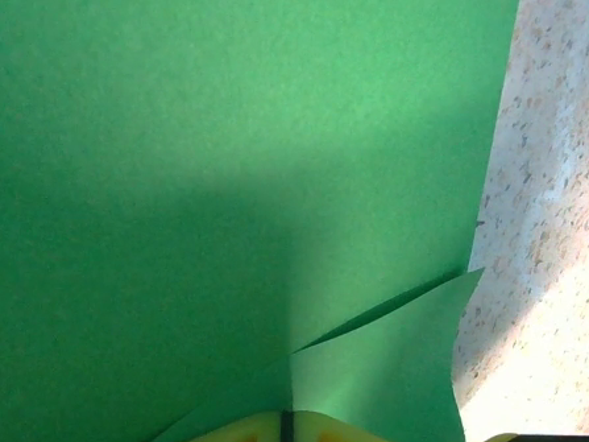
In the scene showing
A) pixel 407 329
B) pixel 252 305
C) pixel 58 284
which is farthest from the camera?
pixel 407 329

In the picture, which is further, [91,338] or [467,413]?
[467,413]

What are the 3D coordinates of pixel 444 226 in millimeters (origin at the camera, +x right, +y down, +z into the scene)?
(31, 1, 107)

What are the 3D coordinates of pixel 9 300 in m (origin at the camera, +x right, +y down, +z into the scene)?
(-0.030, 0.008, 0.053)

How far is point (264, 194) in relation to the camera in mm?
72

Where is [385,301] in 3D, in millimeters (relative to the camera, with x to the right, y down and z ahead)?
(18, 16, 101)

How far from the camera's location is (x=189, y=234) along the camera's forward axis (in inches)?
2.59

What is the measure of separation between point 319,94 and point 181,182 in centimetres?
2.4

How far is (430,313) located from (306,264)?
44 mm

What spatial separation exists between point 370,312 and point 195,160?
0.05 meters

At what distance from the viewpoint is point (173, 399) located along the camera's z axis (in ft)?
0.24

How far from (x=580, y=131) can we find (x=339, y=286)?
94mm

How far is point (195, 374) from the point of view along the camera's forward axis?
0.242 feet

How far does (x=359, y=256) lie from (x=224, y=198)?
1.27 inches

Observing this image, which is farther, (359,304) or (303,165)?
(359,304)

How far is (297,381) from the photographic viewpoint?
9.0cm

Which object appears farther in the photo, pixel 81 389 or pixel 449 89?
pixel 449 89

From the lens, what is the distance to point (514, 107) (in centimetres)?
11.3

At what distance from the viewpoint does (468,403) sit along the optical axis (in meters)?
0.15

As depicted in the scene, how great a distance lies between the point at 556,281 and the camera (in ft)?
0.56

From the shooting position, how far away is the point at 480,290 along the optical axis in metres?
0.13

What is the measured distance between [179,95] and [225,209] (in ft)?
0.05

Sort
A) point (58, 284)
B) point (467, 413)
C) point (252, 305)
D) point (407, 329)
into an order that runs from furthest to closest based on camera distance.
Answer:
point (467, 413) → point (407, 329) → point (252, 305) → point (58, 284)
